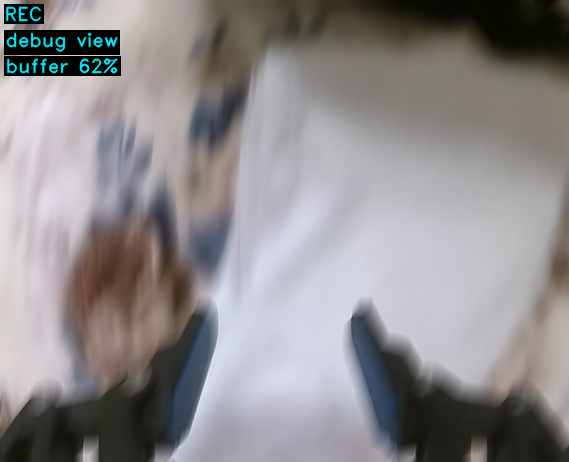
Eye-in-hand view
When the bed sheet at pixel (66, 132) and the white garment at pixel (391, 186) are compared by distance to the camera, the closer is the white garment.
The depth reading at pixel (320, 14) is 22 cm.
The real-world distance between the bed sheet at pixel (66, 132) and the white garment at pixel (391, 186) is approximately 30 cm.
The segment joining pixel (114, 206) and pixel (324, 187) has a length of 17 cm.
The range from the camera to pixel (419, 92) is 21 cm.
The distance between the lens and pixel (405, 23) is 21 cm.
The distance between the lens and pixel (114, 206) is 25 cm.
